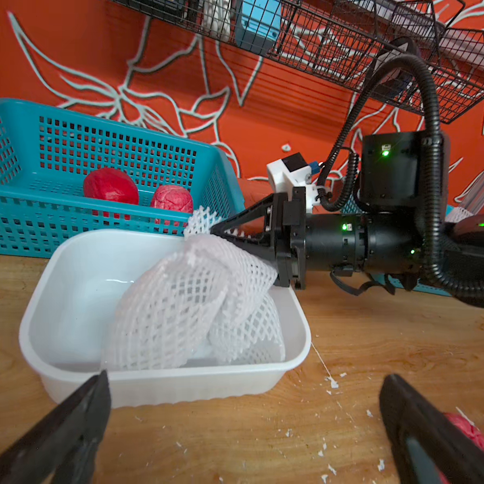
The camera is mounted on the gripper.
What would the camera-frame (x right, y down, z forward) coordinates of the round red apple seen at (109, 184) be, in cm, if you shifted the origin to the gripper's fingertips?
(-18.6, -11.4, 27.1)
